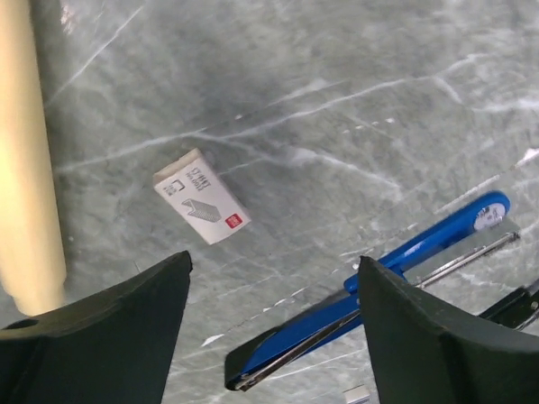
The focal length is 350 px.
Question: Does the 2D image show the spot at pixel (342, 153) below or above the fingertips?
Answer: above

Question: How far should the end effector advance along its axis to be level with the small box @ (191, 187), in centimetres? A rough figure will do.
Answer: 6 cm

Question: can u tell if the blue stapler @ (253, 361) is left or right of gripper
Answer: left

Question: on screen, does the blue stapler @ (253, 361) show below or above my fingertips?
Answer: below

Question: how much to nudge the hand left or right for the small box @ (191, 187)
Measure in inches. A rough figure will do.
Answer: left by 2 in

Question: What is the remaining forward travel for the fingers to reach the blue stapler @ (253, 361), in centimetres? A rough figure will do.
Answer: 2 cm

